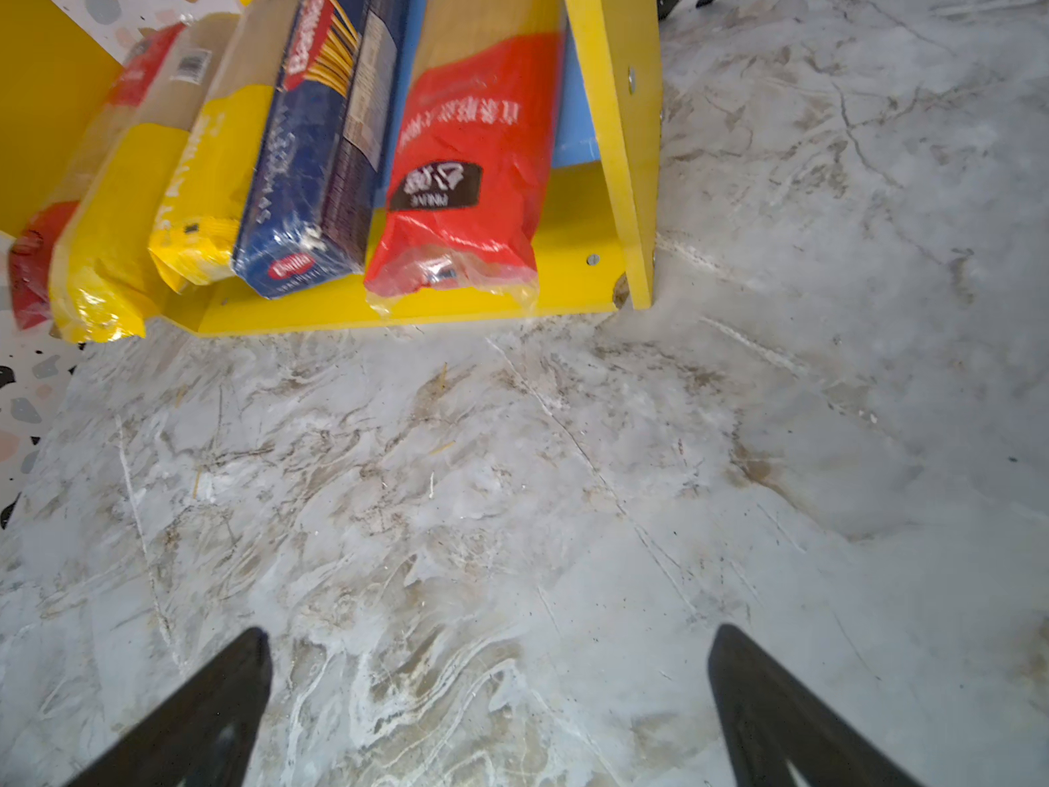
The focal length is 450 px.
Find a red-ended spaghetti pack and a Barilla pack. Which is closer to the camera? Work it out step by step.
Red-ended spaghetti pack: at (476, 134), depth ≈ 18.4 cm
Barilla pack: at (308, 211), depth ≈ 20.5 cm
Compare the depths: 18.4 < 20.5
Closer: red-ended spaghetti pack
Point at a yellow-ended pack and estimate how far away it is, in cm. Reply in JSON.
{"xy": [109, 291], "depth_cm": 27.9}
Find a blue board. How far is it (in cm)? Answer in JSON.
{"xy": [577, 142], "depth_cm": 20.7}
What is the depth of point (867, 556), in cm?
22.4
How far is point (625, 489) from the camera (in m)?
0.283
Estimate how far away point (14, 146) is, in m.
0.380
